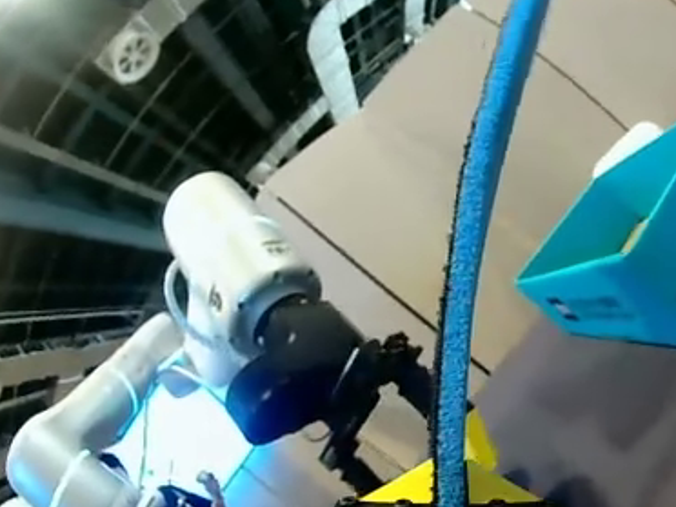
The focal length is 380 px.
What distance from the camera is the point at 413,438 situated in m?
1.74

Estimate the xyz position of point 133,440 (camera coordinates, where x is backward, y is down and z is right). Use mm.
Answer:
(-1816, 961, -1275)

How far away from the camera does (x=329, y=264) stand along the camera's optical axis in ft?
5.61

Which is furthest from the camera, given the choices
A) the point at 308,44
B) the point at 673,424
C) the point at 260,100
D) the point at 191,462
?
the point at 260,100

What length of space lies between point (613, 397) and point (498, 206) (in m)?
1.55

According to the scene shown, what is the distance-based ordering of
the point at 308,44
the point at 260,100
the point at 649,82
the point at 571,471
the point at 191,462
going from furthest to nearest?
the point at 260,100 > the point at 308,44 > the point at 191,462 > the point at 649,82 > the point at 571,471

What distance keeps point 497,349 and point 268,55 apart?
17.898 ft

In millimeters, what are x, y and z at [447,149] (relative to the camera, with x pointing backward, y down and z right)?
(-1821, -531, 520)

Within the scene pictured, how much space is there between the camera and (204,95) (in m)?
5.07

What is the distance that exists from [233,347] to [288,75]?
20.922 ft

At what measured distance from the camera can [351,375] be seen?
9.51 inches

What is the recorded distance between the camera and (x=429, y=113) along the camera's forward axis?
6.002 feet

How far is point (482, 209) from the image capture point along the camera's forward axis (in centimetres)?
7.4

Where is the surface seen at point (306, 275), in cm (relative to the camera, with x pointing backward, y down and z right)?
(-30.7, 1.7, -2.6)

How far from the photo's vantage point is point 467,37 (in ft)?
5.57

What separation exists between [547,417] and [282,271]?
0.43 m

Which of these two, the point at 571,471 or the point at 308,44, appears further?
the point at 308,44

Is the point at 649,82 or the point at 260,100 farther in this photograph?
the point at 260,100

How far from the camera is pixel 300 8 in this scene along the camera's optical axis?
478.5 cm

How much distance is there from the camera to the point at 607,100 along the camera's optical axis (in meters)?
1.46

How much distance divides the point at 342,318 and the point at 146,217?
6102 mm

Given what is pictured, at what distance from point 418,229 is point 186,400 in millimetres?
1540
